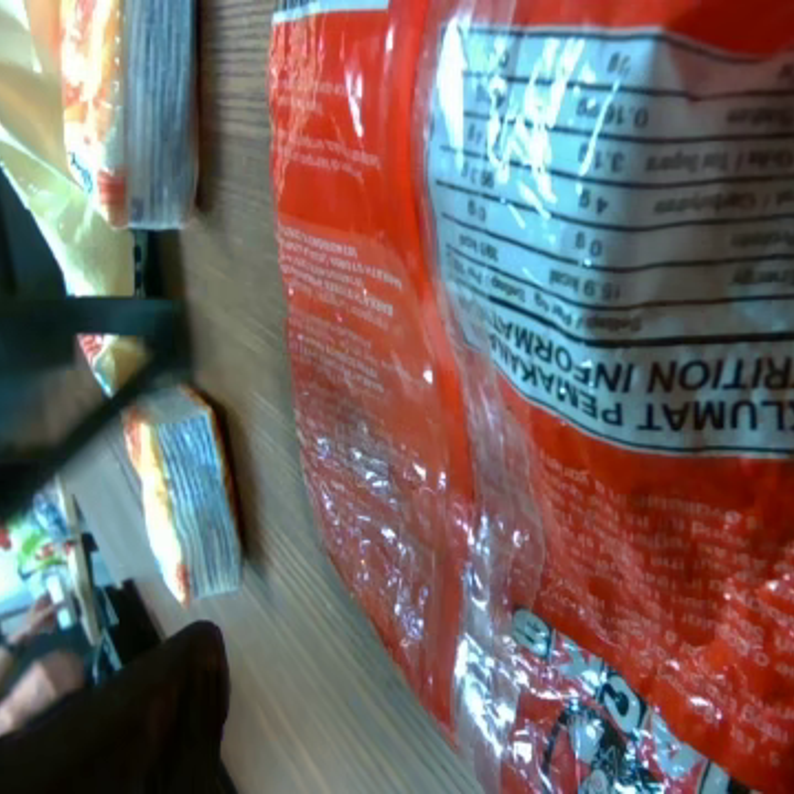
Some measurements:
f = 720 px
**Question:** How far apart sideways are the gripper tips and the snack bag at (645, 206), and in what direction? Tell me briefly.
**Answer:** Best guess: 0.5 in right.

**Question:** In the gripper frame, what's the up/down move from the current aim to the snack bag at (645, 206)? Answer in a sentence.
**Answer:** Nudge it 2.4 in up.

